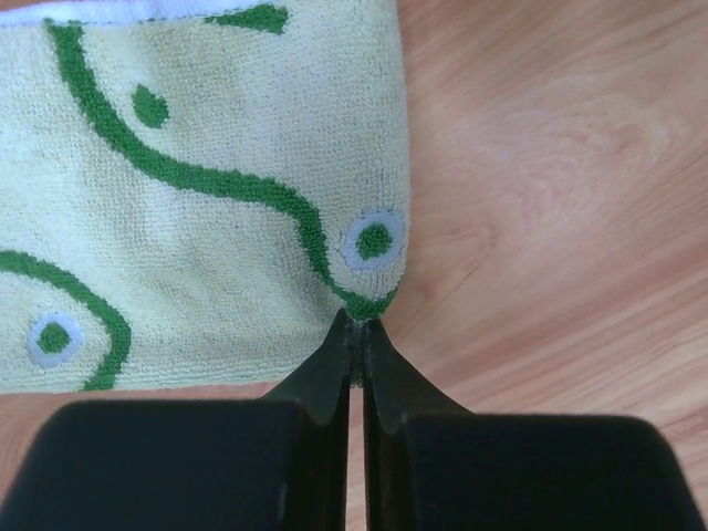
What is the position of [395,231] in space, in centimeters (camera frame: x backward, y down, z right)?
(-13.6, -1.2, 1.1)

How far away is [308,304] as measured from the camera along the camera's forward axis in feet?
0.464

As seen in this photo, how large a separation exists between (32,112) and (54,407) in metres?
0.121

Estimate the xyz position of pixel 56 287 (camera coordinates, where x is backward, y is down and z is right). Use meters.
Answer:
(-0.146, 0.006, -0.104)

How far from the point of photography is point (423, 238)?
143mm

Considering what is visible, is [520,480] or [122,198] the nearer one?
[520,480]

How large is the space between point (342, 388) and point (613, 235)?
10.5 centimetres

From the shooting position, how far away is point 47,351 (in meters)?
0.154

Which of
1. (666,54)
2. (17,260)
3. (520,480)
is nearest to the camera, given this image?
(520,480)

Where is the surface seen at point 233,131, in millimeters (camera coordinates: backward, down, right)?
(-127, -41, -38)

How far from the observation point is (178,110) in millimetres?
126

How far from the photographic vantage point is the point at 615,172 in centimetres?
13.2

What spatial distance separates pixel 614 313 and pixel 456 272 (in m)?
0.056

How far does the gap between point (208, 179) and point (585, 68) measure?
11.6cm

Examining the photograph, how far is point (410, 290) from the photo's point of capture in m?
0.150

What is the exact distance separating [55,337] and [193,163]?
8.4 cm

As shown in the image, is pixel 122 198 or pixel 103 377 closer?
pixel 122 198

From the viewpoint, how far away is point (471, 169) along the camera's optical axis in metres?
0.135

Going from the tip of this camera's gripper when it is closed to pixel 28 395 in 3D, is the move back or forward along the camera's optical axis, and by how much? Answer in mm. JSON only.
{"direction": "forward", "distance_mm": 28}

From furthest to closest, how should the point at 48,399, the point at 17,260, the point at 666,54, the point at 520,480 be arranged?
the point at 48,399 > the point at 17,260 > the point at 666,54 > the point at 520,480

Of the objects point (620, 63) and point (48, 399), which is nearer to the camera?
point (620, 63)

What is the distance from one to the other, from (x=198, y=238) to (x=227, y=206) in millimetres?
14

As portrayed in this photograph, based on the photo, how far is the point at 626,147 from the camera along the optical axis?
129 millimetres

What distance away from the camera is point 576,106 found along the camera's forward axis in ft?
0.416

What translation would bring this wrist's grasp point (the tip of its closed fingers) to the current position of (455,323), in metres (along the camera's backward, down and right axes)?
(-0.003, -0.001, 0.034)

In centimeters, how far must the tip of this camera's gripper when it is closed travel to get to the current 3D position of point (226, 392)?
5.8

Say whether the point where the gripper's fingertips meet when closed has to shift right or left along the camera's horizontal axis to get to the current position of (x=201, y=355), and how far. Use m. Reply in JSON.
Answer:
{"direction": "left", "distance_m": 0.054}
